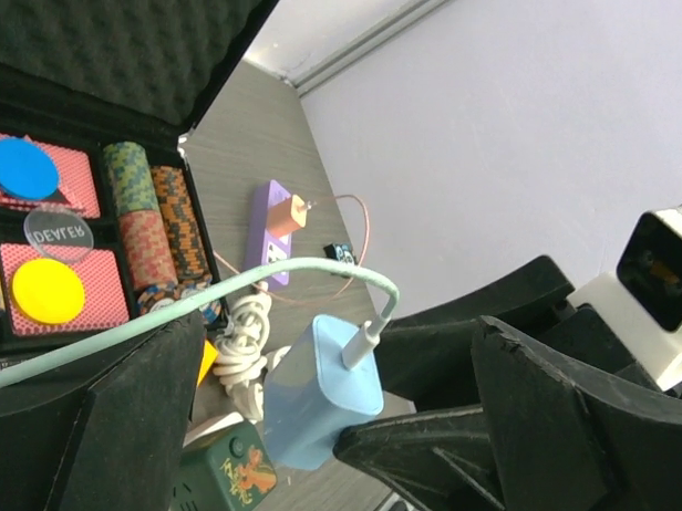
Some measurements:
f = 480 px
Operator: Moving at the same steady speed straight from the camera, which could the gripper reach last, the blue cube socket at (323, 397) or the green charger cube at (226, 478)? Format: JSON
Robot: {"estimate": "the green charger cube"}
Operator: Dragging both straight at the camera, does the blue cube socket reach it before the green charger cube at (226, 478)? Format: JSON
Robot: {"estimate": "yes"}
